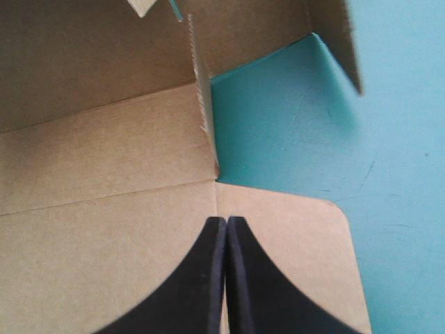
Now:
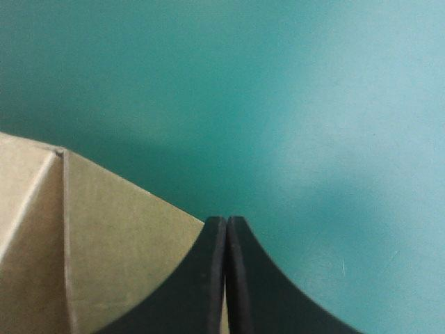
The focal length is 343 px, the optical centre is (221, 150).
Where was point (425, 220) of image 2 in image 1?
[382, 60]
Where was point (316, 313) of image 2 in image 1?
on the gripper
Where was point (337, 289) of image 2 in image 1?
[327, 131]
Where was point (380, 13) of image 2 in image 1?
out of view
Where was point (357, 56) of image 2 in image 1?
out of view
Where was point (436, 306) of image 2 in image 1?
[410, 117]
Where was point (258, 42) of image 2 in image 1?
out of view
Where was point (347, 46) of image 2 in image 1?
out of view
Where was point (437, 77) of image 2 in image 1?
out of view
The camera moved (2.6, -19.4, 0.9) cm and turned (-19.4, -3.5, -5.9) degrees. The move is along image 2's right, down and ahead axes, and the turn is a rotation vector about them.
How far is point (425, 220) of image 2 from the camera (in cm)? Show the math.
Match in image 1: (382, 60)
Lens distortion: small
With the camera's turn undone = (382, 60) rotated by (19.4, 3.5, 5.9) degrees = (454, -65)
Parallax in y = -65 - 220 = -285 px
Pixels from centre = -65 - 150 = -215 px
Depth = (focal length * move down - pixels from centre * move ahead) / parallax = (343 * (-19.4) - (-215) * 0.9) / (-285) = (-6654.2 - (-193.5)) / (-285) = -6460.7 / (-285) = 22.7 cm
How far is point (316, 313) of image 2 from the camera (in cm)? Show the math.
Match in image 1: it moves with the camera, so can't triangulate
Depth by eye ~ 6.7 cm
